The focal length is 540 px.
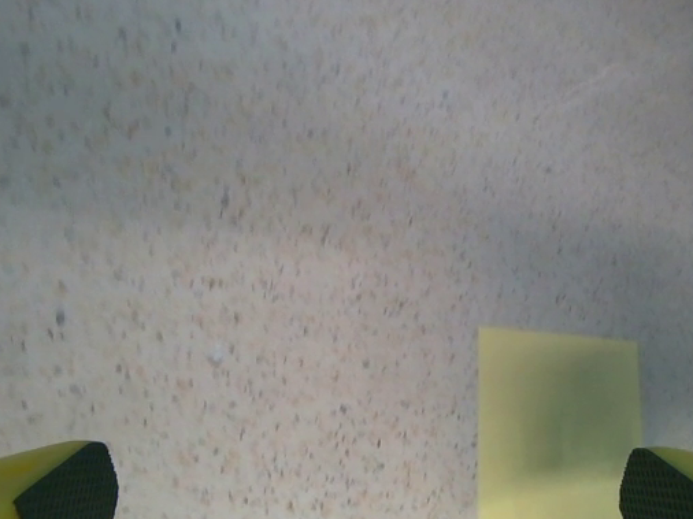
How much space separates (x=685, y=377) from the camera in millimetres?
471

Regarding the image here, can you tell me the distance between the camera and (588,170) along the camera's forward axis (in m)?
0.426

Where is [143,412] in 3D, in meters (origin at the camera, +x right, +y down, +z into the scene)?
(-0.083, 0.063, 0.217)

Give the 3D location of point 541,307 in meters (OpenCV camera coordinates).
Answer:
(0.137, 0.034, 0.369)

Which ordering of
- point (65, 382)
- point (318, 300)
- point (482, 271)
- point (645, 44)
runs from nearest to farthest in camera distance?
point (65, 382) < point (318, 300) < point (482, 271) < point (645, 44)

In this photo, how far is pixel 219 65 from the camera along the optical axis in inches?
10.19

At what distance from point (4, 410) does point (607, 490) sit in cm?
38.8

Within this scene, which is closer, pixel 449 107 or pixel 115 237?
pixel 115 237

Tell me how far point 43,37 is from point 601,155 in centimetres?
40.4

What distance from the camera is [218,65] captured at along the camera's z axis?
0.849ft

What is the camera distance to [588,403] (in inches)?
15.15

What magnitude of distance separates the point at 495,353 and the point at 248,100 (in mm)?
211

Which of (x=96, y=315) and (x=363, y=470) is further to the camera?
(x=363, y=470)

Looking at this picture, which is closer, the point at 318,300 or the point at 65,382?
the point at 65,382

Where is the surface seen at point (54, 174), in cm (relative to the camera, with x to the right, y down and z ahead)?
(-11.5, -3.3, 21.2)

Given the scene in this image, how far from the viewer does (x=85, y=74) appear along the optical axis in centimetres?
22.4

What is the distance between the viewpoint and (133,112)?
23.3cm

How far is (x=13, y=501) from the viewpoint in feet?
0.228

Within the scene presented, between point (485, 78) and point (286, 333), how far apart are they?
232mm

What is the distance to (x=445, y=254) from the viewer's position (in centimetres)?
32.5

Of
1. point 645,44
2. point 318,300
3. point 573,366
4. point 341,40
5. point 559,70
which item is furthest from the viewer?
point 645,44

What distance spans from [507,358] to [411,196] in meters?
0.124

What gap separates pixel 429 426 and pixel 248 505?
11.1cm
